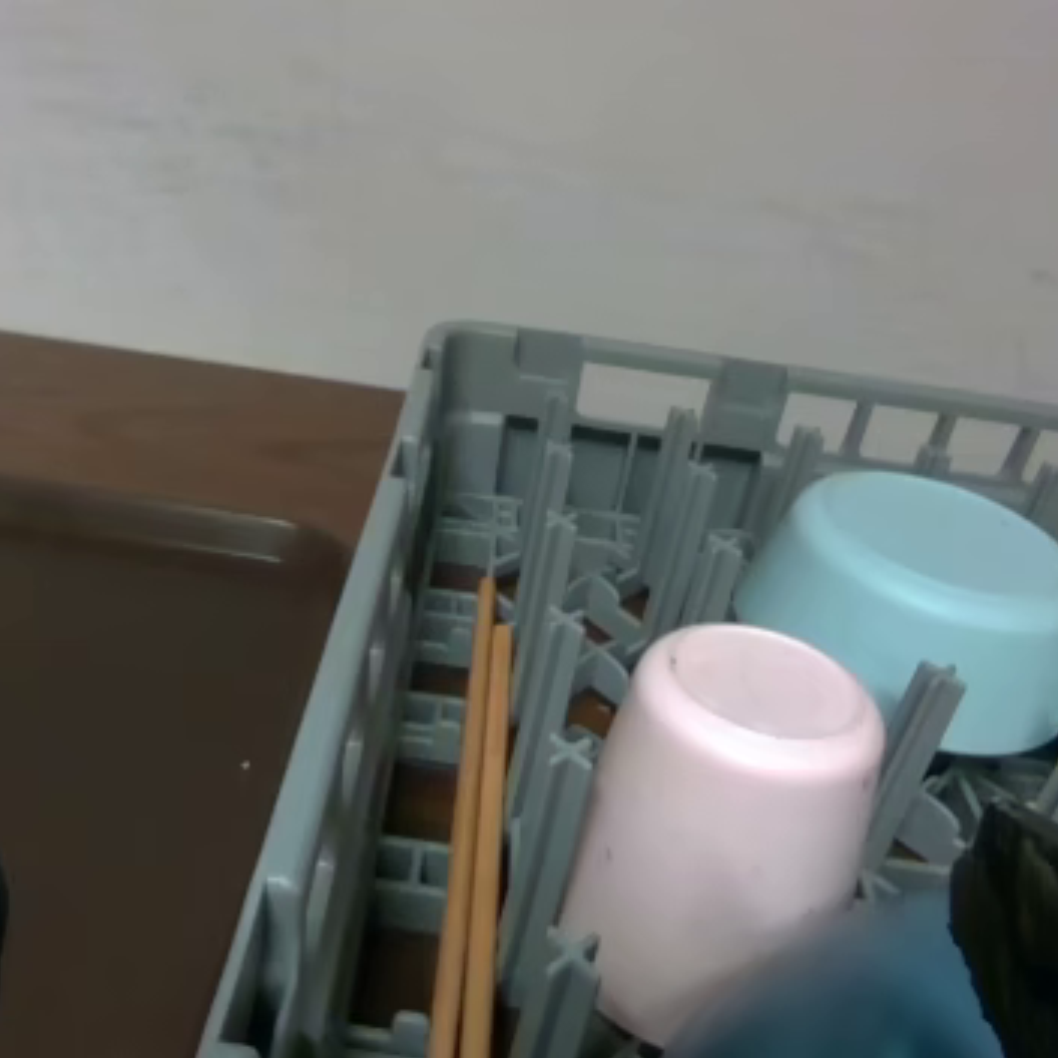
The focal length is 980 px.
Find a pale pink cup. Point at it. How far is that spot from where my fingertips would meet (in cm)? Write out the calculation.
Where the fingertips would meet: at (461, 894), depth ≈ 9.5 cm
Pale pink cup: at (728, 813), depth ≈ 20.6 cm
Forward = object depth − fingertip depth = 20.6 − 9.5 = 11.1 cm
Right of the fingertips ≈ 5.6 cm
Down from the fingertips ≈ 2.4 cm
Straight-line distance = √(forward² + right² + down²) = √(11.1² + 5.6² + 2.4²) = 12.7 cm
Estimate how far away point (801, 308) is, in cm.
57.8
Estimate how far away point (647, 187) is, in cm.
55.2
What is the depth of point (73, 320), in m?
0.624
